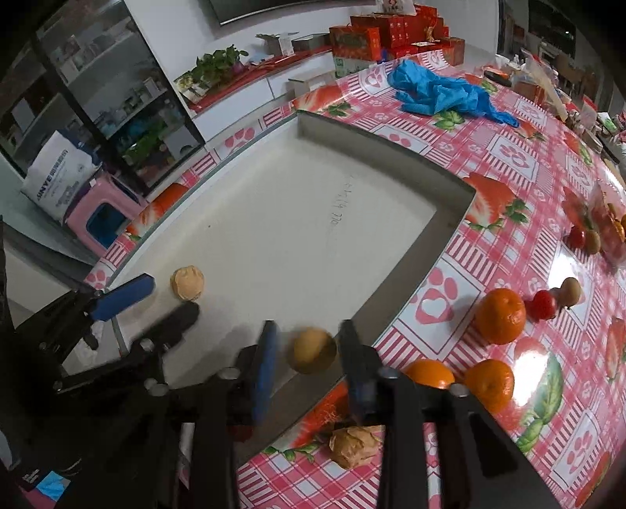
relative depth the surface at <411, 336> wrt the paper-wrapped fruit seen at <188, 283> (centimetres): -2.2
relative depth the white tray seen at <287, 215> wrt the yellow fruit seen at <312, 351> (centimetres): 9.8
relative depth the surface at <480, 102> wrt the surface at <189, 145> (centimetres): -95.8
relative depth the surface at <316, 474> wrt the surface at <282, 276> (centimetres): -6.6
